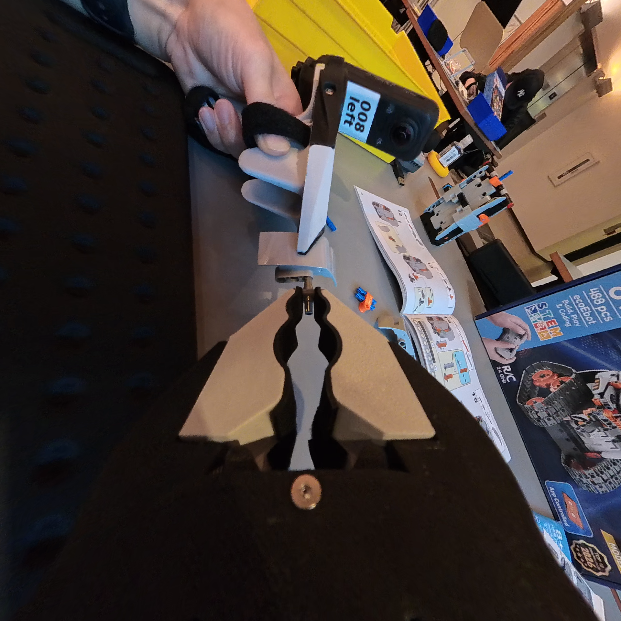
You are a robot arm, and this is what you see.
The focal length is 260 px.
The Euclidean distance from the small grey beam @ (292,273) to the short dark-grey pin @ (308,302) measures 24mm.
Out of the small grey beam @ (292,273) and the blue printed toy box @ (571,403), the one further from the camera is the blue printed toy box.
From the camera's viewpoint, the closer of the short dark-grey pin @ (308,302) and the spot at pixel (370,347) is the spot at pixel (370,347).
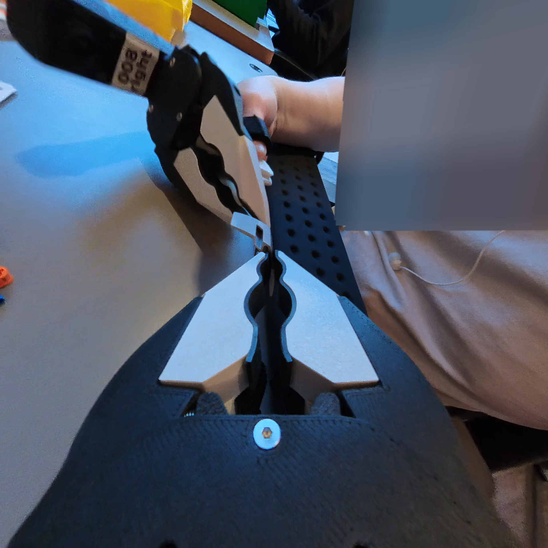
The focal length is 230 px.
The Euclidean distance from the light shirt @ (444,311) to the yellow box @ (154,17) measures 591mm.
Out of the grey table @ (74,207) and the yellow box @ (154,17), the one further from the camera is the yellow box.
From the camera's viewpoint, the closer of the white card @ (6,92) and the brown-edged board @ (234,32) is the white card.
